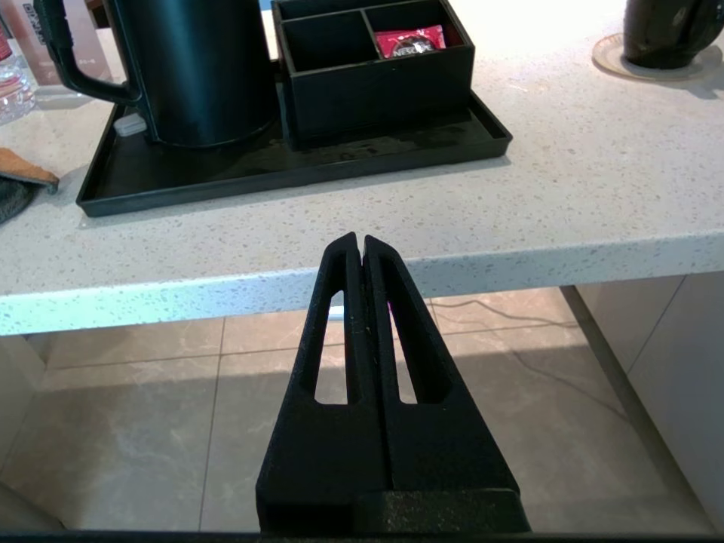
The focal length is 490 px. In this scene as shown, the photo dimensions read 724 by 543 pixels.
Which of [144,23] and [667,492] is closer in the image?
[144,23]

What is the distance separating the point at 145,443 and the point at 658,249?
1183 mm

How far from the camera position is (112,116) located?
0.45 m

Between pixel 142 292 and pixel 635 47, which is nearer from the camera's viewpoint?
pixel 142 292

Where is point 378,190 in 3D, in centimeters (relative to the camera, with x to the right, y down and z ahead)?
(1.3, -6.6, 39.8)

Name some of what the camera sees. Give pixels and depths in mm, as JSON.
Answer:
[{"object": "counter", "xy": [588, 196], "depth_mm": 383}]

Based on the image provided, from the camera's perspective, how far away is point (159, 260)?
0.34 m

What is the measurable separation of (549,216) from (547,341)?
3.440 ft

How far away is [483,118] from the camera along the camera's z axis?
1.492 feet

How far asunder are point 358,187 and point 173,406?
1.05 m

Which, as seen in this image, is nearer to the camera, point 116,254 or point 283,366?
point 116,254

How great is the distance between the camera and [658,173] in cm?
40.0

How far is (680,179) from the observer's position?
0.39 meters

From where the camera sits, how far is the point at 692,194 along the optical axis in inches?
14.93

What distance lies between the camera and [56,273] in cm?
33.4

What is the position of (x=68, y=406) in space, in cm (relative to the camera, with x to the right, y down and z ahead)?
(-78.4, 36.2, 123.0)

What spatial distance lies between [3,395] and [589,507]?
1397 mm

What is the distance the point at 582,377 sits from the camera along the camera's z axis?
1.26 meters
